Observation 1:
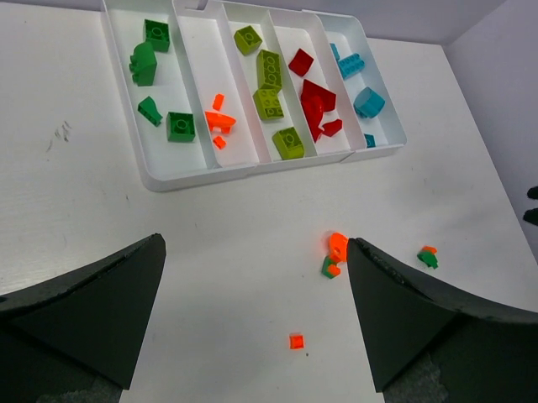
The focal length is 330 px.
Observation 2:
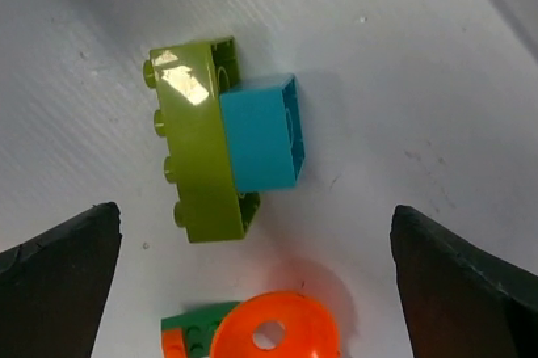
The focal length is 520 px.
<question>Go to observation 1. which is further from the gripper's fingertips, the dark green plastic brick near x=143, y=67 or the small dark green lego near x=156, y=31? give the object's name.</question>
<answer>The small dark green lego</answer>
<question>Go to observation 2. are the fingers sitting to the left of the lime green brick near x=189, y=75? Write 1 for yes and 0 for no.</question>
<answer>0</answer>
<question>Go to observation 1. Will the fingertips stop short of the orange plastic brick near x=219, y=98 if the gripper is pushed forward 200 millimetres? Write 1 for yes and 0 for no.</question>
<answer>1</answer>
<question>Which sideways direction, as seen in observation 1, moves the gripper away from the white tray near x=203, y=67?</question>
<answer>Right</answer>
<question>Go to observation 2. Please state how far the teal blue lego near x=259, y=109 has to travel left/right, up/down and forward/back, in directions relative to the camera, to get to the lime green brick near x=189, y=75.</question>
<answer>Left: 21 millimetres, up: 10 millimetres, forward: 0 millimetres</answer>
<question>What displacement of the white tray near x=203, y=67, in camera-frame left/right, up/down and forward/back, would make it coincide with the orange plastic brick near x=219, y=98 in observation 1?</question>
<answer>Right: 26 millimetres, down: 50 millimetres, back: 10 millimetres</answer>
